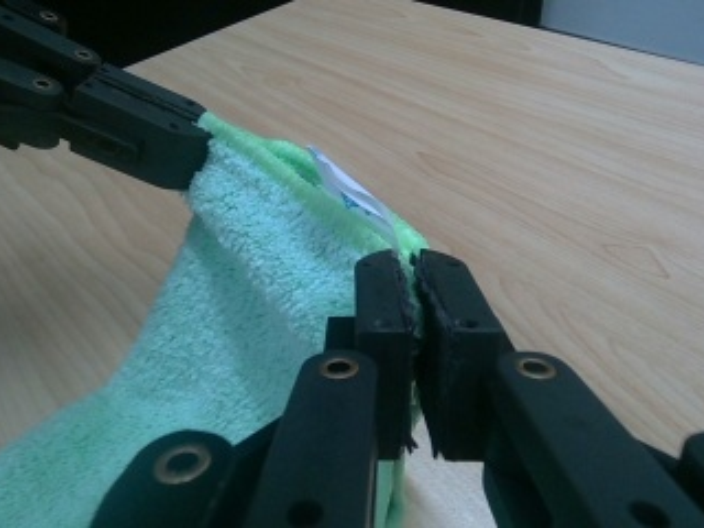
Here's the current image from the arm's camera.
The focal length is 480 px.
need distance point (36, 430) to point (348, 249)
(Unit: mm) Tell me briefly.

Straight-line distance, point (36, 430) to point (348, 249): 171 mm.

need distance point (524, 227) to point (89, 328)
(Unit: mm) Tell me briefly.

Straight-line distance, point (524, 227) to point (89, 328): 223 mm.

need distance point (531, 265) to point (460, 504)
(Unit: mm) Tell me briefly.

Straight-line distance, point (531, 265) to point (460, 504): 117 mm.

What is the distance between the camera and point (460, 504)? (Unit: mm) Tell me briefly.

Seen from the camera, point (460, 504) lies at a depth of 158 mm.

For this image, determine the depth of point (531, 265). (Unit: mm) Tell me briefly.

Looking through the camera, point (531, 265) is about 226 mm away.

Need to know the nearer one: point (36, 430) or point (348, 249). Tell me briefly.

From the camera's viewpoint, the closer of point (36, 430) and point (348, 249) is point (348, 249).

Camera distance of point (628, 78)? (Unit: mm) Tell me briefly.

The estimated depth of point (628, 78) from the camera is 337 mm.

